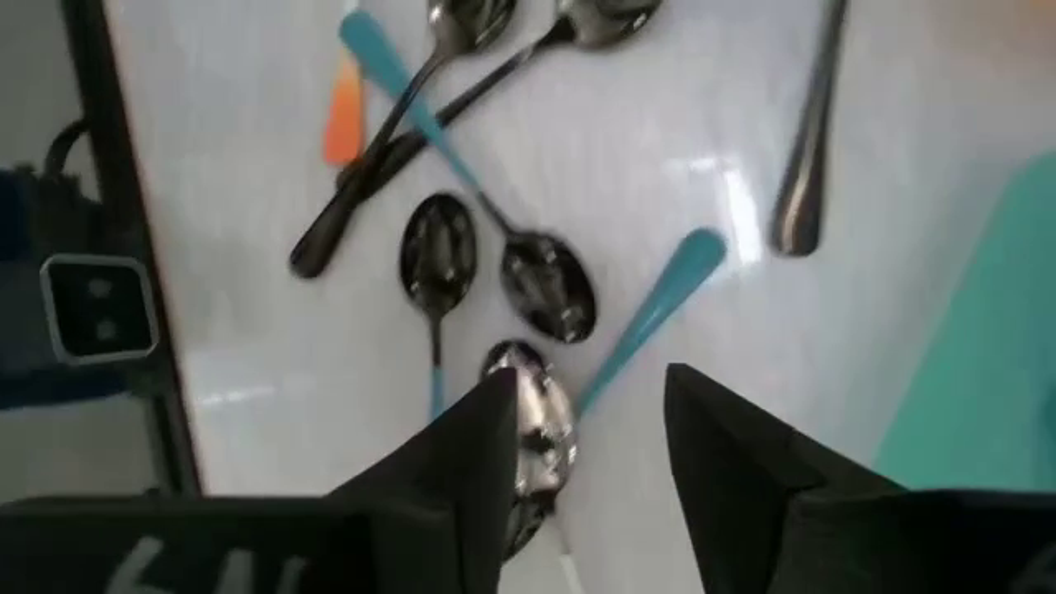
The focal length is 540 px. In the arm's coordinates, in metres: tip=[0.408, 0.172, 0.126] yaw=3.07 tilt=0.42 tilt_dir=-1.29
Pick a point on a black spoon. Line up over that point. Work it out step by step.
Black spoon: at (438, 249)
Going straight down, the gripper lands at: (602, 354)
Offset right in the image ≈ -0.068 m
Offset up in the image ≈ 0.044 m
Image right, in the arm's axes = (cos(yaw), sin(yaw)) = (cos(3.07), sin(3.07)) = (-0.997, 0.072)
Image up, in the arm's axes = (-sin(yaw), cos(yaw)) = (-0.072, -0.997)
Move = offset right × image right + offset up × image up = -0.068 × (-0.997, 0.072) + 0.044 × (-0.072, -0.997) = (0.065, -0.049) m
Goal = tip + move = (0.408, 0.172) + (0.065, -0.049) = (0.473, 0.123) m
Length of the move = √(0.065² + (-0.049)²) = 0.081 m
Lined up to begin with (within 0.02 m)? 0.081 ≥ 0.02, so no
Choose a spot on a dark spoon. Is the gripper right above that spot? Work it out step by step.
Dark spoon: at (801, 198)
Going straight down, the gripper lands at: (602, 354)
Offset right in the image ≈ 0.081 m
Offset up in the image ≈ 0.065 m
Image right, in the arm's axes = (cos(yaw), sin(yaw)) = (cos(3.07), sin(3.07)) = (-0.997, 0.072)
Image up, in the arm's axes = (-sin(yaw), cos(yaw)) = (-0.072, -0.997)
Move = offset right × image right + offset up × image up = 0.081 × (-0.997, 0.072) + 0.065 × (-0.072, -0.997) = (-0.085, -0.059) m
Goal = tip + move = (0.408, 0.172) + (-0.085, -0.059) = (0.323, 0.113) m
Length of the move = √((-0.085)² + (-0.059)²) = 0.103 m
Lined up (within 0.02 m)? 0.103 ≥ 0.02, so no
